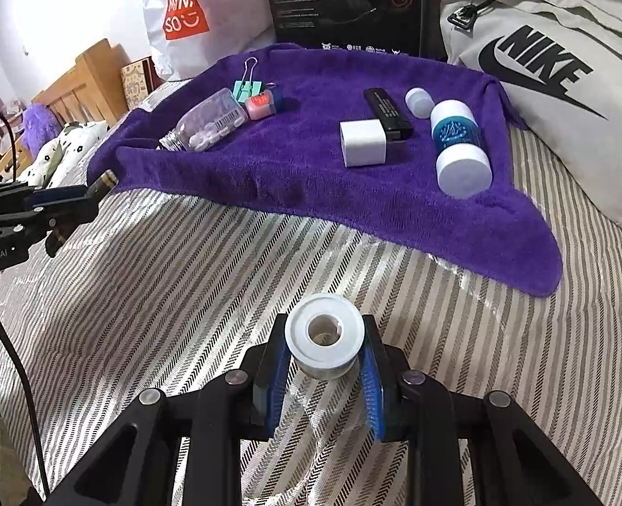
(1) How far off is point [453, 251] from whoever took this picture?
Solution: ~14.1cm
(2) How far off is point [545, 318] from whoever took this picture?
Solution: ~11.9cm
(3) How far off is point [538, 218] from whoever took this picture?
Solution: ~11.2cm
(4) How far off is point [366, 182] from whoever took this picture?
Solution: ~14.1cm
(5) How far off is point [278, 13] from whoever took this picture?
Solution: ~29.8cm
